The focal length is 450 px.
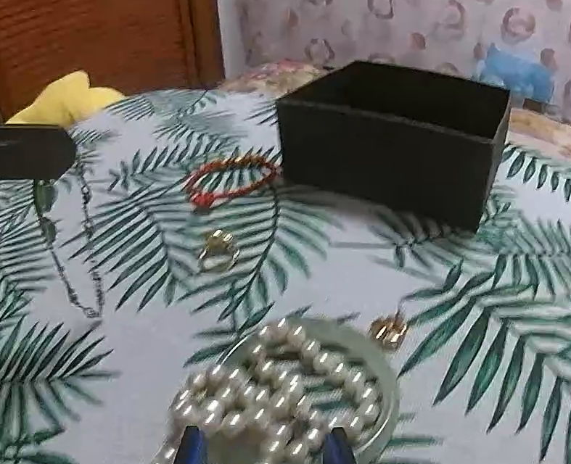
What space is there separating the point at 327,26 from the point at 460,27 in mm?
645

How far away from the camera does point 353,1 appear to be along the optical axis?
1.96 metres

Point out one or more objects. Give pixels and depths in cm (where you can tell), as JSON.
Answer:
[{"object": "round dish", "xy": [376, 380], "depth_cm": 15.4}, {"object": "pearl necklace", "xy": [268, 402]}]

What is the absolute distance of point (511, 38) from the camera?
5.637ft

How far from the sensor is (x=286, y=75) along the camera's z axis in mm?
1461

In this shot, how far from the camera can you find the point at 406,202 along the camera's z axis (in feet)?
0.83

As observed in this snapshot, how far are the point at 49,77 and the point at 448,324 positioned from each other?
1.09m

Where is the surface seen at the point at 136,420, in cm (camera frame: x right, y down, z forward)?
(-5.7, 7.0, 15.2)

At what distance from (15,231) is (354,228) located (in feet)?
0.76

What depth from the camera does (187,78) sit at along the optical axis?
1419 millimetres

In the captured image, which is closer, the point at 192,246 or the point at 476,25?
the point at 192,246

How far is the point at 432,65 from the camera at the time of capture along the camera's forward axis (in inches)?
77.51

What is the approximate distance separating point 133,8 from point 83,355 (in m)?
1.24

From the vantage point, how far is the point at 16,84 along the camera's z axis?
0.87 metres

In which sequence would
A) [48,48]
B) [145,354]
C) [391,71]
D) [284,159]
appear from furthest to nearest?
[48,48] > [391,71] > [284,159] > [145,354]

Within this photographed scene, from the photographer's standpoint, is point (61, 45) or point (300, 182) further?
point (61, 45)

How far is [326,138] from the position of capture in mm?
257

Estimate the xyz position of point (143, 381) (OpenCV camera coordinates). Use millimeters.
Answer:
(-58, 59, 167)
